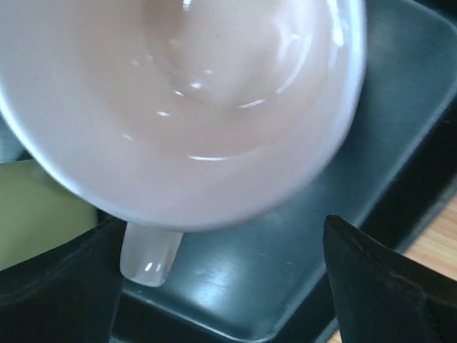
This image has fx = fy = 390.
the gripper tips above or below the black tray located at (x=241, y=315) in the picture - above
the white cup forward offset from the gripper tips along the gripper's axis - 1.9 centimeters
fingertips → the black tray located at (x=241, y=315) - 10.6 centimeters
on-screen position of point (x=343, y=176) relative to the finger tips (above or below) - above
